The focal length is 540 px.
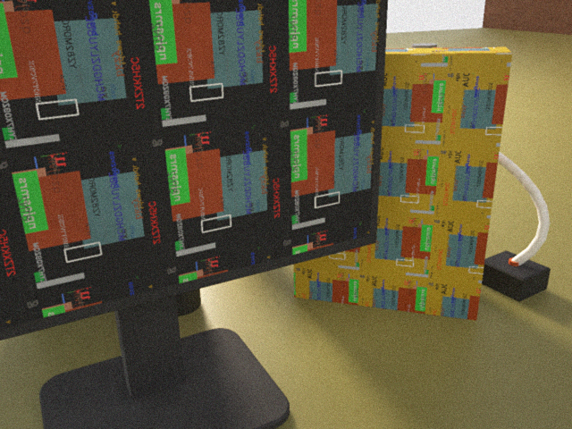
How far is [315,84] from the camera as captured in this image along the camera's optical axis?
49.0 cm

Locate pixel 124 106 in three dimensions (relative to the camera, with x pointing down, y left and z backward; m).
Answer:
(-0.085, 0.127, -0.415)

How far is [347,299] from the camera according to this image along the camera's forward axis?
69.5 cm

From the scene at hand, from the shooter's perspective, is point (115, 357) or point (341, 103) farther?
point (115, 357)

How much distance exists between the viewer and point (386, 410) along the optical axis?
0.520 metres

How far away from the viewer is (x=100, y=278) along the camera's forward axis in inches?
17.78

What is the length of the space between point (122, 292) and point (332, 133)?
0.799 ft

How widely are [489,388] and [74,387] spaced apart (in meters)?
0.419

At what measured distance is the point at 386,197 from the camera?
0.631 m

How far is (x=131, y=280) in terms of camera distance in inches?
18.35

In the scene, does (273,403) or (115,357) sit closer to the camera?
(273,403)

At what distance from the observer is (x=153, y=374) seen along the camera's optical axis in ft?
1.709

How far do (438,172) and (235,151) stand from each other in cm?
25.1

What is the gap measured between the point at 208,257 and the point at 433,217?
0.276 meters

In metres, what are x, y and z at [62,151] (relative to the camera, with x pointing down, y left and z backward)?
(-0.049, 0.172, -0.403)

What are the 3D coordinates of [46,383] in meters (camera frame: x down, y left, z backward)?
(0.175, 0.247, -0.541)

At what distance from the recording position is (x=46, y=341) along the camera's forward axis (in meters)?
0.626

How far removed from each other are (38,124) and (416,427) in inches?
16.38

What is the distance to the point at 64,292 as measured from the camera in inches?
17.34

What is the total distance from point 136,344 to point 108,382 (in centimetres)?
7.7
